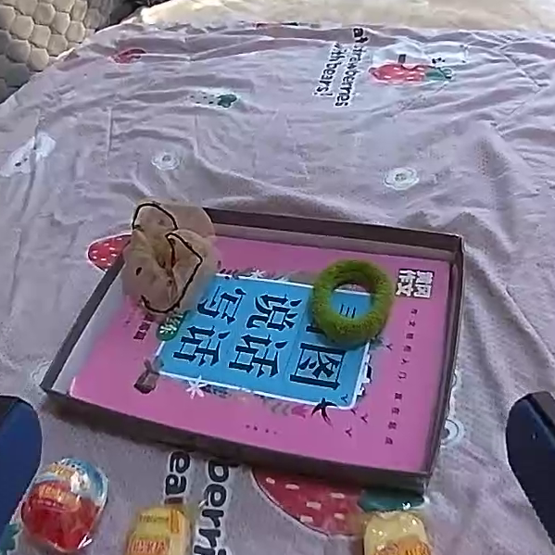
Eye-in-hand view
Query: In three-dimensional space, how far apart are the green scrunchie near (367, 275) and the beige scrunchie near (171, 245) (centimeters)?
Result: 17.4 centimeters
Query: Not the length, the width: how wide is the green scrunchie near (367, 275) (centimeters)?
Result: 6.5 centimeters
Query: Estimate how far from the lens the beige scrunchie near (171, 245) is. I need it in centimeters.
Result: 50.2 centimeters
